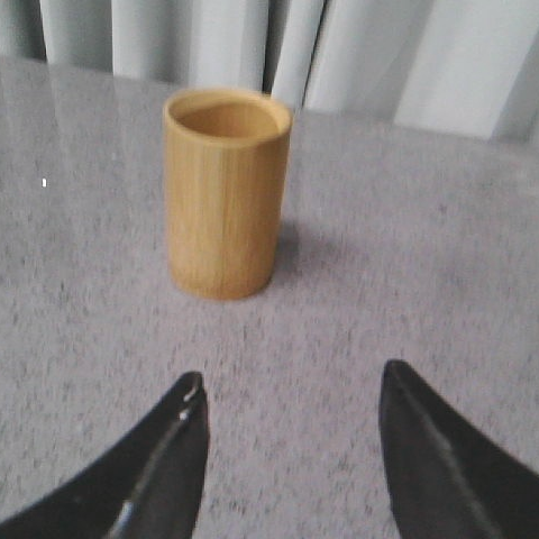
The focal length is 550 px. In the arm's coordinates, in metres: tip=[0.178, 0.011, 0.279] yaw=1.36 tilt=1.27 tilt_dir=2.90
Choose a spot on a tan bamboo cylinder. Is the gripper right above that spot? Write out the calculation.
Tan bamboo cylinder: at (229, 208)
Going straight down, the gripper lands: below the picture
Offset right in the picture: about -0.032 m
Offset up in the picture: about 0.218 m
Picture right, in the arm's axes = (cos(yaw), sin(yaw)) = (cos(1.36), sin(1.36)) = (0.209, 0.978)
Picture up, in the arm's axes = (-sin(yaw), cos(yaw)) = (-0.978, 0.209)
Move = offset right * picture right + offset up * picture up = -0.032 * (0.209, 0.978) + 0.218 * (-0.978, 0.209) = (-0.220, 0.014) m
New position = tip + move = (0.178, 0.011) + (-0.220, 0.014) = (-0.042, 0.025) m
Distance to move = sqrt((-0.220)^2 + 0.014^2) = 0.220 m
Lined up (within 0.02 m)? 0.220 >= 0.02, so no
